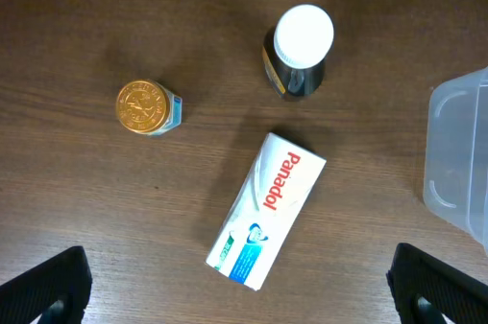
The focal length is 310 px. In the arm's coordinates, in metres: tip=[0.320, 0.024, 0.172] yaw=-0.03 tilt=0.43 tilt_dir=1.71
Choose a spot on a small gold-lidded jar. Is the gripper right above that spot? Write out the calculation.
Small gold-lidded jar: at (149, 106)
Going straight down, the gripper lands at: (256, 187)
Error right in the image: about -0.077 m
Error up in the image: about 0.062 m
Image right, in the arm's axes = (cos(yaw), sin(yaw)) = (cos(-0.03), sin(-0.03)) = (1.000, -0.030)
Image up, in the arm's axes = (-sin(yaw), cos(yaw)) = (0.030, 1.000)
Move = error right * image right + error up * image up = -0.077 * (1.000, -0.030) + 0.062 * (0.030, 1.000) = (-0.075, 0.064) m
Goal = tip + move = (0.320, 0.024) + (-0.075, 0.064) = (0.245, 0.088) m
Distance to move = sqrt((-0.075)^2 + 0.064^2) = 0.099 m
Lined up (within 0.02 m)? 0.099 >= 0.02, so no
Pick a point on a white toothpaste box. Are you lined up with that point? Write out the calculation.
White toothpaste box: at (285, 170)
Going straight down, the gripper lands at: (256, 187)
Error right in the image: about 0.024 m
Error up in the image: about 0.014 m
Image right, in the arm's axes = (cos(yaw), sin(yaw)) = (cos(-0.03), sin(-0.03)) = (1.000, -0.030)
Image up, in the arm's axes = (-sin(yaw), cos(yaw)) = (0.030, 1.000)
Move = error right * image right + error up * image up = 0.024 * (1.000, -0.030) + 0.014 * (0.030, 1.000) = (0.024, 0.013) m
Goal = tip + move = (0.320, 0.024) + (0.024, 0.013) = (0.344, 0.037) m
Distance to move = sqrt(0.024^2 + 0.013^2) = 0.027 m
Lined up (within 0.02 m)? 0.027 >= 0.02, so no
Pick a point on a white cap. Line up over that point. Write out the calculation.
White cap: at (305, 27)
Going straight down, the gripper lands at: (256, 187)
Error right in the image: about 0.027 m
Error up in the image: about 0.096 m
Image right, in the arm's axes = (cos(yaw), sin(yaw)) = (cos(-0.03), sin(-0.03)) = (1.000, -0.030)
Image up, in the arm's axes = (-sin(yaw), cos(yaw)) = (0.030, 1.000)
Move = error right * image right + error up * image up = 0.027 * (1.000, -0.030) + 0.096 * (0.030, 1.000) = (0.030, 0.095) m
Goal = tip + move = (0.320, 0.024) + (0.030, 0.095) = (0.350, 0.119) m
Distance to move = sqrt(0.030^2 + 0.095^2) = 0.100 m
Lined up before moving (within 0.02 m)? 0.100 >= 0.02, so no
